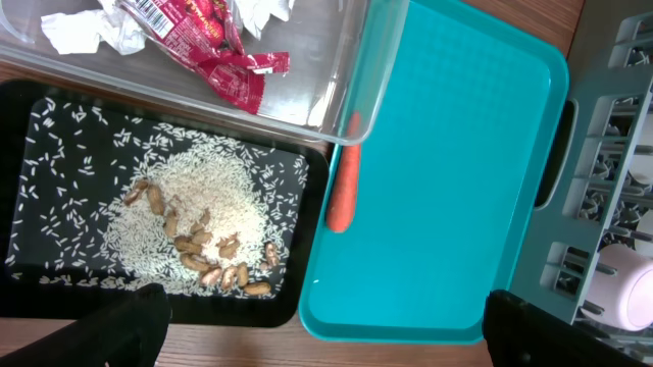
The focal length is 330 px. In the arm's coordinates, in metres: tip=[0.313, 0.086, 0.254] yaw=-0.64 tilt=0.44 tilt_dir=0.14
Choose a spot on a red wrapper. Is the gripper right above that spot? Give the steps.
Red wrapper: at (191, 27)
Spot straight below the gripper: (245, 180)
Gap right in the picture ≈ -0.043 m
Gap up in the picture ≈ 0.134 m
Picture right, in the arm's axes = (cos(yaw), sin(yaw)) = (cos(-0.64), sin(-0.64)) = (0.802, -0.597)
Picture up, in the arm's axes = (-sin(yaw), cos(yaw)) = (0.597, 0.802)
Move = gap right · picture right + gap up · picture up = -0.043 · (0.802, -0.597) + 0.134 · (0.597, 0.802) = (0.046, 0.133) m
Goal = tip + move = (0.313, 0.086) + (0.046, 0.133) = (0.359, 0.219) m
Length of the move = √(0.046² + 0.133²) = 0.141 m
Lined up (within 0.02 m)? 0.141 ≥ 0.02, so no
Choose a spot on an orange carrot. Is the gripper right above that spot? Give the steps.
Orange carrot: at (345, 185)
Spot straight below the gripper: (245, 180)
Gap right in the picture ≈ 0.101 m
Gap up in the picture ≈ -0.006 m
Picture right, in the arm's axes = (cos(yaw), sin(yaw)) = (cos(-0.64), sin(-0.64)) = (0.802, -0.597)
Picture up, in the arm's axes = (-sin(yaw), cos(yaw)) = (0.597, 0.802)
Move = gap right · picture right + gap up · picture up = 0.101 · (0.802, -0.597) + (-0.006) · (0.597, 0.802) = (0.077, -0.065) m
Goal = tip + move = (0.313, 0.086) + (0.077, -0.065) = (0.390, 0.021) m
Length of the move = √(0.077² + (-0.065)²) = 0.101 m
Lined up (within 0.02 m)? 0.101 ≥ 0.02, so no
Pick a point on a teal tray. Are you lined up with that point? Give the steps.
Teal tray: at (404, 274)
Spot straight below the gripper: (245, 180)
Gap right in the picture ≈ 0.193 m
Gap up in the picture ≈ -0.128 m
Picture right, in the arm's axes = (cos(yaw), sin(yaw)) = (cos(-0.64), sin(-0.64)) = (0.802, -0.597)
Picture up, in the arm's axes = (-sin(yaw), cos(yaw)) = (0.597, 0.802)
Move = gap right · picture right + gap up · picture up = 0.193 · (0.802, -0.597) + (-0.128) · (0.597, 0.802) = (0.078, -0.218) m
Goal = tip + move = (0.313, 0.086) + (0.078, -0.218) = (0.391, -0.132) m
Length of the move = √(0.078² + (-0.218)²) = 0.232 m
Lined up (within 0.02 m)? 0.232 ≥ 0.02, so no
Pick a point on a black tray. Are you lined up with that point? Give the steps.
Black tray: at (31, 300)
Spot straight below the gripper: (245, 180)
Gap right in the picture ≈ -0.188 m
Gap up in the picture ≈ -0.099 m
Picture right, in the arm's axes = (cos(yaw), sin(yaw)) = (cos(-0.64), sin(-0.64)) = (0.802, -0.597)
Picture up, in the arm's axes = (-sin(yaw), cos(yaw)) = (0.597, 0.802)
Move = gap right · picture right + gap up · picture up = -0.188 · (0.802, -0.597) + (-0.099) · (0.597, 0.802) = (-0.210, 0.033) m
Goal = tip + move = (0.313, 0.086) + (-0.210, 0.033) = (0.103, 0.119) m
Length of the move = √((-0.210)² + 0.033²) = 0.213 m
Lined up (within 0.02 m)? 0.213 ≥ 0.02, so no
